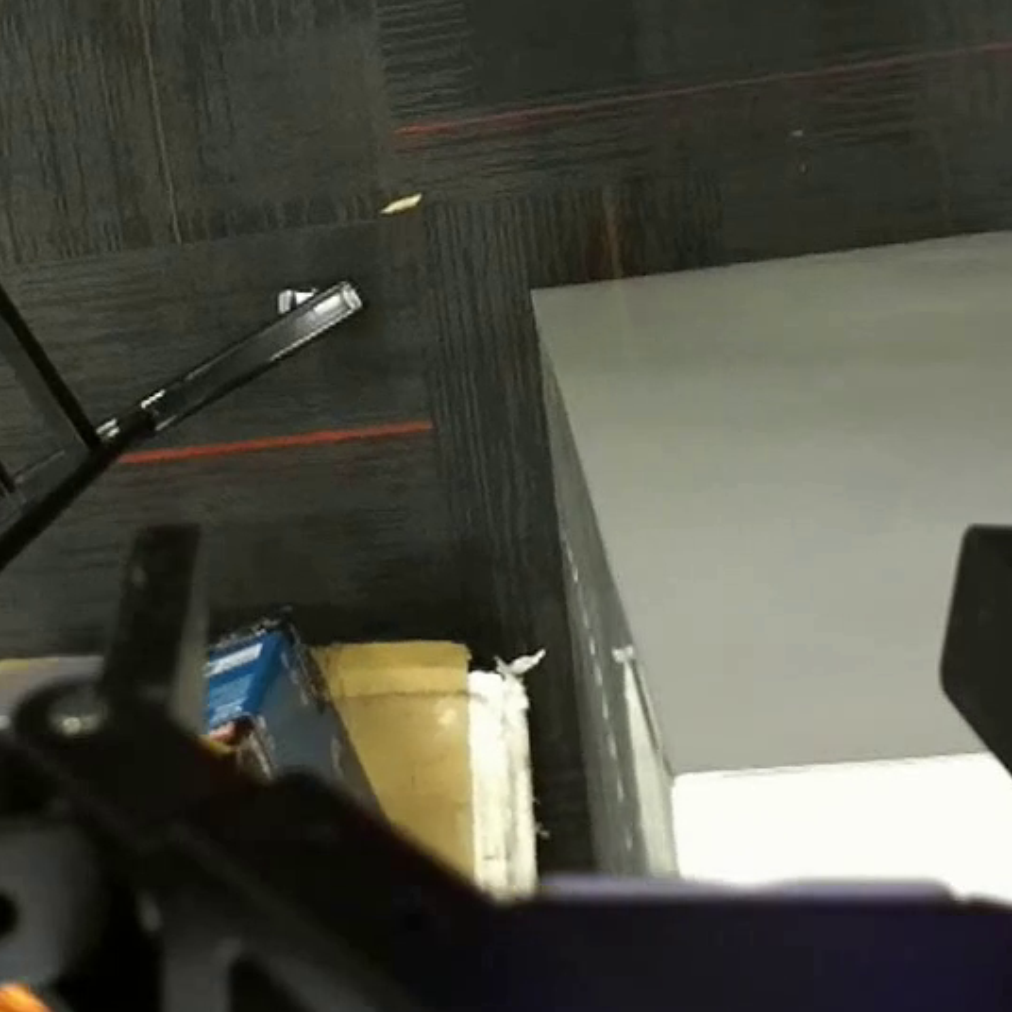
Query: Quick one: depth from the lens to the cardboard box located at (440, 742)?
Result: 125.3 cm
